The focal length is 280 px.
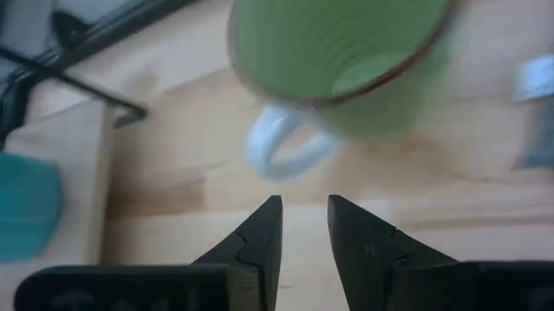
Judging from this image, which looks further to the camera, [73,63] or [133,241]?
[73,63]

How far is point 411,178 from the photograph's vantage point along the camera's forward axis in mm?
171

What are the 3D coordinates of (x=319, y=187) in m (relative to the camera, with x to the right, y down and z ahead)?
(0.030, 0.022, 0.197)

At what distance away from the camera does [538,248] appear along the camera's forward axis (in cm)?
13.7

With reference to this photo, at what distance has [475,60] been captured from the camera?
16.8 cm

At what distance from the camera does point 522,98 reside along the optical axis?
0.153m

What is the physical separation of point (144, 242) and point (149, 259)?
0.70 inches

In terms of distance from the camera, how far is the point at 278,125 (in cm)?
12.1

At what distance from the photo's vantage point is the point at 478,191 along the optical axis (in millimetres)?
153

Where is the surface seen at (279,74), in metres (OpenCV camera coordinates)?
(0.001, -0.041, 0.144)

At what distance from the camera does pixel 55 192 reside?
25.0 centimetres

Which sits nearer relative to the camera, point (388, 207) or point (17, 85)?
point (388, 207)

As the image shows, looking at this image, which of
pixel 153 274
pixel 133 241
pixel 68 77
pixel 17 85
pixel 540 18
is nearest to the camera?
pixel 153 274

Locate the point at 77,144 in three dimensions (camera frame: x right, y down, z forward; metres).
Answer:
(-0.194, -0.011, 0.271)

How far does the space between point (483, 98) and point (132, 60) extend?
35.8cm

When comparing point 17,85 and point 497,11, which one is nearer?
point 497,11

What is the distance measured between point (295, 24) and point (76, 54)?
0.384 m

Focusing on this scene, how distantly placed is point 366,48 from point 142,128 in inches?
9.45

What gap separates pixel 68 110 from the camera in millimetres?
294

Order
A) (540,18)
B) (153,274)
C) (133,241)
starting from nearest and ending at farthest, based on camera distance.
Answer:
(153,274)
(540,18)
(133,241)

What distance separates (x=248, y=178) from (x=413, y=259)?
0.176 metres

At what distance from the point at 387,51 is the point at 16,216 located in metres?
0.294

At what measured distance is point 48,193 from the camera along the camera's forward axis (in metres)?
0.243
